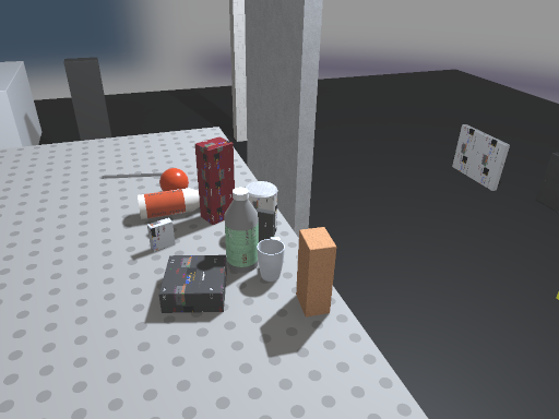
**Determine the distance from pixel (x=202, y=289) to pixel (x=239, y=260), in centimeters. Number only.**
12

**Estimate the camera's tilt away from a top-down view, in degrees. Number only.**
60

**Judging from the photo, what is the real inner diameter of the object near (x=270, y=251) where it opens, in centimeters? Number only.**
5

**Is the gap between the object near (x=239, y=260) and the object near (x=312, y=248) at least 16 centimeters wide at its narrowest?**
Nope

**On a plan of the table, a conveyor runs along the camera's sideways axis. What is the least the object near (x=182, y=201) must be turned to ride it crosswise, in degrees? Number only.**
70

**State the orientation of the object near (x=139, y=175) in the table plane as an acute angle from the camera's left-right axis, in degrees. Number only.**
9

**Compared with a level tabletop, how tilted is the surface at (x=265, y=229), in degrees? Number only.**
90

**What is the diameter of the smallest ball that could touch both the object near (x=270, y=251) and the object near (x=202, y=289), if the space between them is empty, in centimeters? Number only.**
6

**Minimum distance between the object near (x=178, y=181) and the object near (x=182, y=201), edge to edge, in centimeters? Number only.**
3

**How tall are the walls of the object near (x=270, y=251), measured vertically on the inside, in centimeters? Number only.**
6

